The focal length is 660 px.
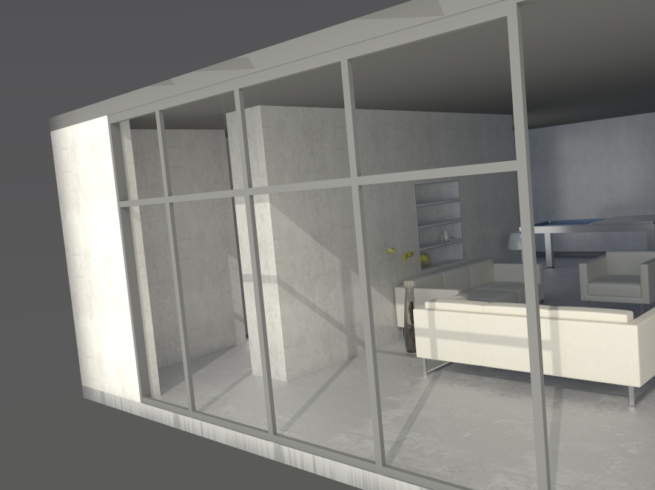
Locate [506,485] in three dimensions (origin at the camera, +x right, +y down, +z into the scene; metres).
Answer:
(0.99, 1.33, 3.62)

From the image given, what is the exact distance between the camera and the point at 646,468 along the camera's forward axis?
145 inches

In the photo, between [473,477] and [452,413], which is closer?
[473,477]

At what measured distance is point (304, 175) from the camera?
6169 millimetres

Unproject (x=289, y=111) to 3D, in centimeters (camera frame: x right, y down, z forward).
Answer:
(-35, -123, 603)

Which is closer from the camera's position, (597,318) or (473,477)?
(473,477)

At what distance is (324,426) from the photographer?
15.7 feet

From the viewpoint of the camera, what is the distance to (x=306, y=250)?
243 inches

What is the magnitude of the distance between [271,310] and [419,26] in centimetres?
332

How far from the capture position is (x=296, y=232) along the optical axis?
609cm

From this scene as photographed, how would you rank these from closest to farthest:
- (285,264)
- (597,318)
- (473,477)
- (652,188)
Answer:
(473,477), (597,318), (285,264), (652,188)

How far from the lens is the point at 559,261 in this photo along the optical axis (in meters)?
12.1

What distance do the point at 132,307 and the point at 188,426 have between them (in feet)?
3.77

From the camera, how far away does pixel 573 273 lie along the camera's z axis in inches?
419

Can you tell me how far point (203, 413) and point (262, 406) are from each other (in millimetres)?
483

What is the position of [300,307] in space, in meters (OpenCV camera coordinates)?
(-0.25, 0.59, 6.12)

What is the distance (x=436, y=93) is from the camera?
6088 millimetres

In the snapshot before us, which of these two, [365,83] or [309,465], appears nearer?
[309,465]

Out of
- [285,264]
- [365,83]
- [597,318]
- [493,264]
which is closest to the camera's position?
[597,318]

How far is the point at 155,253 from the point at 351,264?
2068 millimetres

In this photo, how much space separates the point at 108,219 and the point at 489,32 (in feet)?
11.9

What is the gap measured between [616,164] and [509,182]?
379cm

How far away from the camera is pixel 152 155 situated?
6843 millimetres
